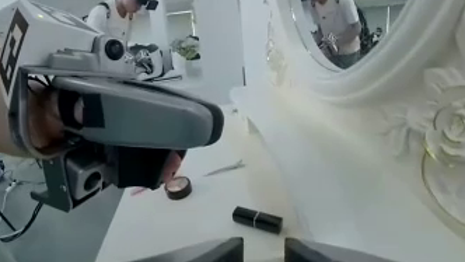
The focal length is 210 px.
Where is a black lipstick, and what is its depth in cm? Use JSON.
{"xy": [257, 220], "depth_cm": 28.9}
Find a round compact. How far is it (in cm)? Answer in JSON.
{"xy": [179, 188], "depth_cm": 35.9}
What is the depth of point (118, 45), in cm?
14.0
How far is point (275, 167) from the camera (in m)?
0.425
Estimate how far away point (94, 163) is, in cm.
13.5
